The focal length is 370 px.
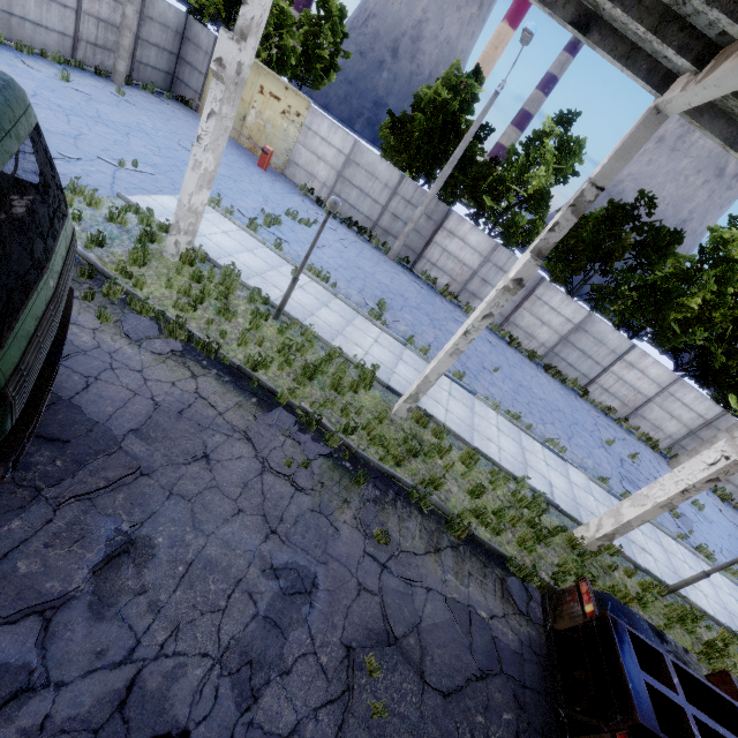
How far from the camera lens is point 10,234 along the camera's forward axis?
361cm

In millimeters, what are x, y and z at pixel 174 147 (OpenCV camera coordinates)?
(-7911, -9038, 15023)

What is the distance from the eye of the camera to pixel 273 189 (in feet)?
59.2

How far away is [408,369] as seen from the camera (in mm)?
11867

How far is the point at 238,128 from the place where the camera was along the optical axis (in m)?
20.5

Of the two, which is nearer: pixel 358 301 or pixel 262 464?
pixel 262 464

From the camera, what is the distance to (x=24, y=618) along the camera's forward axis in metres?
3.62

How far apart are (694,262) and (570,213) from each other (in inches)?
776

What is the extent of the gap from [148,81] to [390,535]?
2490 cm

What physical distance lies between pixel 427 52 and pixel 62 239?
8823cm

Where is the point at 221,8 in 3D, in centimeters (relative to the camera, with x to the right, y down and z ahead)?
(-863, -2116, 2167)

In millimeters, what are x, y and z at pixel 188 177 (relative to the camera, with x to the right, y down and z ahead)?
(-4008, -4264, 8195)

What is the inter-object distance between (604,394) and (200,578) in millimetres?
22775

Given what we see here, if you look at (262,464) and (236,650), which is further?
(262,464)

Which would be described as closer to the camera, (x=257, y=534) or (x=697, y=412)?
(x=257, y=534)

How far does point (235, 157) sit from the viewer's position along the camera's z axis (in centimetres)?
1852

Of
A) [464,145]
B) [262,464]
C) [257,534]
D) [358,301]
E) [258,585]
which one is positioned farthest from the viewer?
[464,145]

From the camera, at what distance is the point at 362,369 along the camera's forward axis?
10.3m

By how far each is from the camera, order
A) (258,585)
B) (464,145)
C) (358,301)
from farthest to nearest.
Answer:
1. (464,145)
2. (358,301)
3. (258,585)

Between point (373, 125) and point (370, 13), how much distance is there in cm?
1936

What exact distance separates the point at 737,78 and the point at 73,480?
919 centimetres

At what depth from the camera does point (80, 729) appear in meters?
3.32

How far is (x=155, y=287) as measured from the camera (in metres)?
8.16
